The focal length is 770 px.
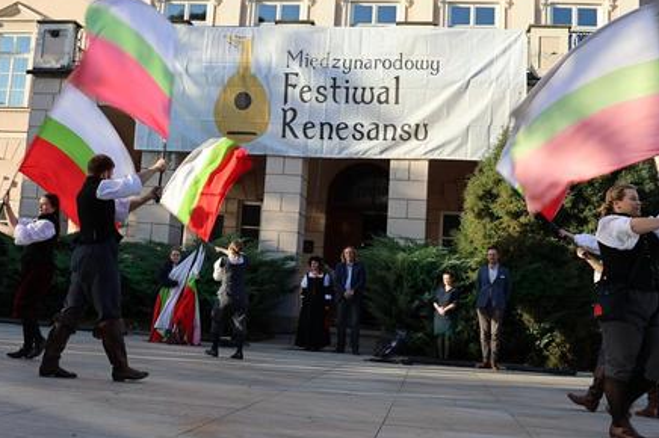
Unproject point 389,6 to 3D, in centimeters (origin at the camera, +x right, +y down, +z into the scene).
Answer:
(187, -668, 2400)

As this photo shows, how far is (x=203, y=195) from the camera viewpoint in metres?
9.56

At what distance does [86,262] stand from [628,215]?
4680 mm

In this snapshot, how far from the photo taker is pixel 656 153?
218 inches

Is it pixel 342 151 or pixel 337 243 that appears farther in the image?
pixel 337 243

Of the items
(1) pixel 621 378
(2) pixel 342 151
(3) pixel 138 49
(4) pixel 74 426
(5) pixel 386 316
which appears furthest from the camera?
(2) pixel 342 151

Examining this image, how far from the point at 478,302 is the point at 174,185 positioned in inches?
246

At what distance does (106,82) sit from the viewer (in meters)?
7.36

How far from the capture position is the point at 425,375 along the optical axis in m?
11.3

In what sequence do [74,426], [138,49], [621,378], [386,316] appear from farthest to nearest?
1. [386,316]
2. [138,49]
3. [621,378]
4. [74,426]

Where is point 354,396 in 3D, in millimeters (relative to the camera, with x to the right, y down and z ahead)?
(246, 1785, 7796)

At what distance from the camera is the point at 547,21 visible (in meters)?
23.2

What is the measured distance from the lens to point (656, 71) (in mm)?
5895

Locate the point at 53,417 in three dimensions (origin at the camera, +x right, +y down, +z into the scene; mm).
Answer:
(-1798, 1295, 4959)

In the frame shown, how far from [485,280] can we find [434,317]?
55.6 inches

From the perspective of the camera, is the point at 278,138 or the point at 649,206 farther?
the point at 278,138

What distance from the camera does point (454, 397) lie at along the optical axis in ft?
27.5

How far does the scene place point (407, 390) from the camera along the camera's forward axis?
887 centimetres

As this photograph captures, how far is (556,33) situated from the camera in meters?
19.1

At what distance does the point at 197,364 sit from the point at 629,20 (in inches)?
264

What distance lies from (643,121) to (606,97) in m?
0.39

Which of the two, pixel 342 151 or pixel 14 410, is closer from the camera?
pixel 14 410

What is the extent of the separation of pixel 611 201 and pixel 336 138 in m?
12.6
